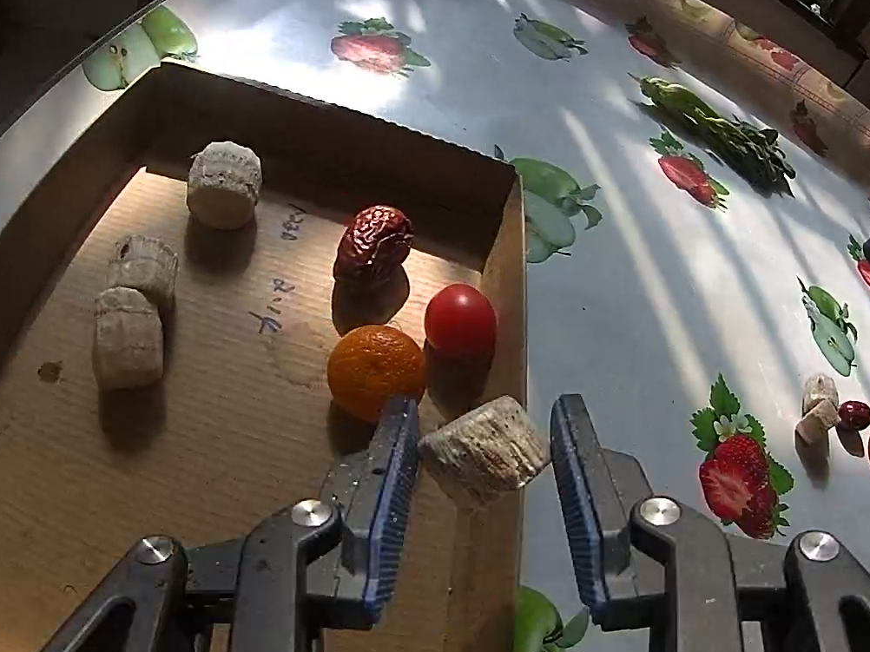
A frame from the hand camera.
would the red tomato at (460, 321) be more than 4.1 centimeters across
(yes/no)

No.

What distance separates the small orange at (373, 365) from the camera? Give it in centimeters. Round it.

18

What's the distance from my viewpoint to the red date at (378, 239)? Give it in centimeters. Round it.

22

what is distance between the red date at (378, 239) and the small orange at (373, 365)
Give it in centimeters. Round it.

6

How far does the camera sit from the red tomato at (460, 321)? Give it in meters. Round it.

0.22

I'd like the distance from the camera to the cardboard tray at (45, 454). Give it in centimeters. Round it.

13

